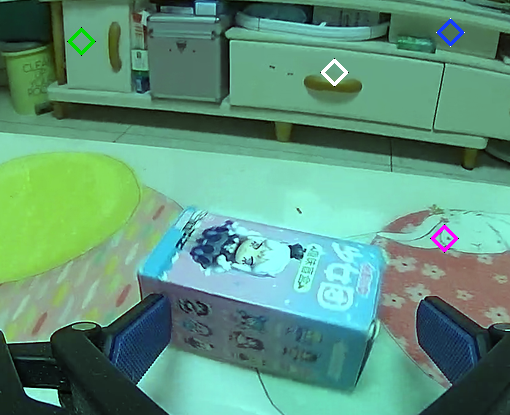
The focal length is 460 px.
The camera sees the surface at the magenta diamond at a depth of 22.3 cm.
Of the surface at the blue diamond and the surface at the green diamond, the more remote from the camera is the surface at the green diamond.
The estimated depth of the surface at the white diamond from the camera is 105.8 cm.
